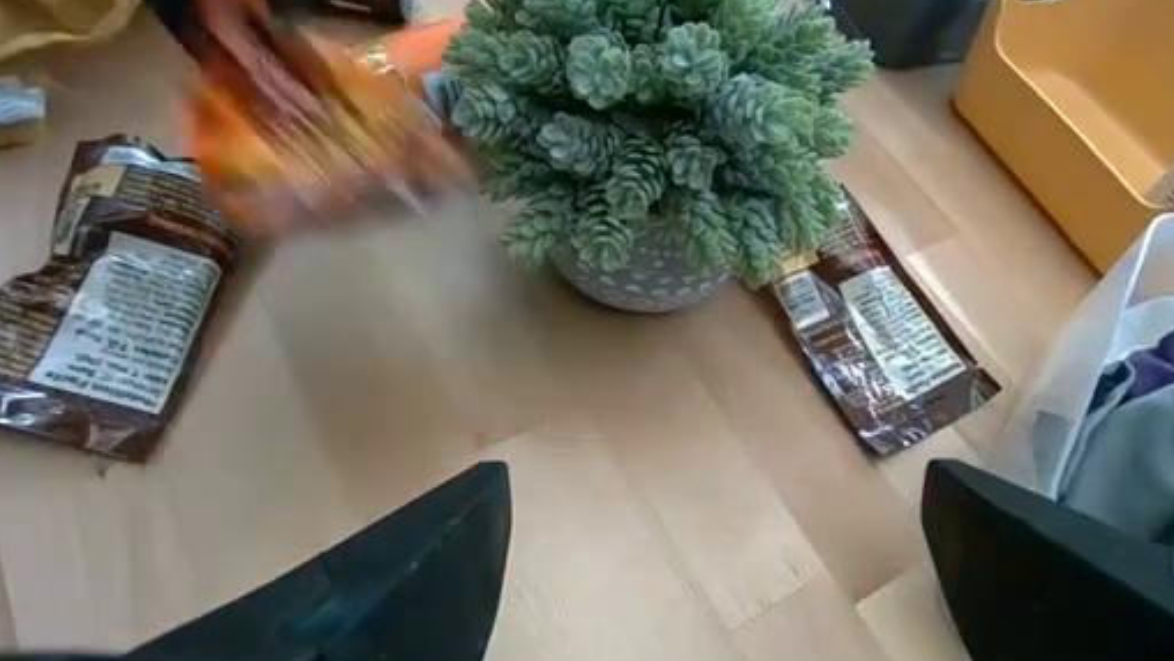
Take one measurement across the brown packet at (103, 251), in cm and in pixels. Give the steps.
Actual size ≈ 11.4 cm
Opposite edges: (27, 431), (148, 146)
Size in the image = √((148 - 27)² + (431 - 146)²) = 310 px
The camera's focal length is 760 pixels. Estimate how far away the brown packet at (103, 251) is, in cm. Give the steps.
Distance from the camera = focal length · actual size / size in the image = 760 · 11.4 / 310 = 27.9 cm
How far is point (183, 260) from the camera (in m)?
0.279
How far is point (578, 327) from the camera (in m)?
0.317
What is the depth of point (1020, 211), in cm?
41.7
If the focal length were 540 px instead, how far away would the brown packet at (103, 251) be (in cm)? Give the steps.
Distance from the camera = focal length · actual size / size in the image = 540 · 11.4 / 310 = 19.9 cm
